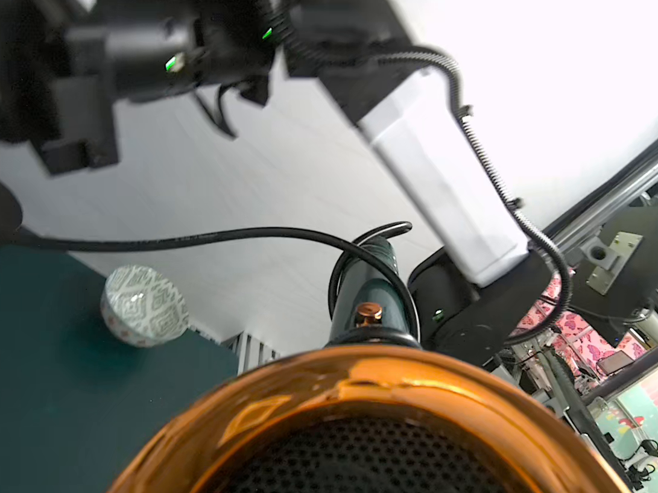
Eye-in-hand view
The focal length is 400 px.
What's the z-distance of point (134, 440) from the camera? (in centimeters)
around 48.7 cm
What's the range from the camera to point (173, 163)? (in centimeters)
around 61.3 cm
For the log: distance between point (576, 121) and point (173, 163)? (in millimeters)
around 629 mm
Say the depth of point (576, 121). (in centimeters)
around 63.0 cm
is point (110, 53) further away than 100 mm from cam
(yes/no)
yes
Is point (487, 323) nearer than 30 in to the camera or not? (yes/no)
yes
